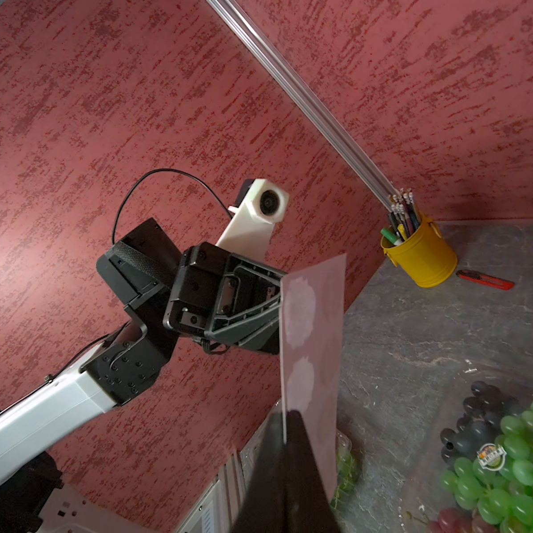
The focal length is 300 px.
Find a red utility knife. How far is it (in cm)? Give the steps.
Pixel: (475, 276)
Edges: (457, 271), (511, 287)
Apparent span = √((511 − 457)² + (287 − 271)²) = 56 px
Physical span ≈ 9.4 cm
Distance from the camera = focal length × physical span ÷ apparent span = 300 × 9.4 ÷ 56 = 50.4 cm
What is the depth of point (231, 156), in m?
0.70
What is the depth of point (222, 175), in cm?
70.0
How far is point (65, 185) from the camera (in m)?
0.62
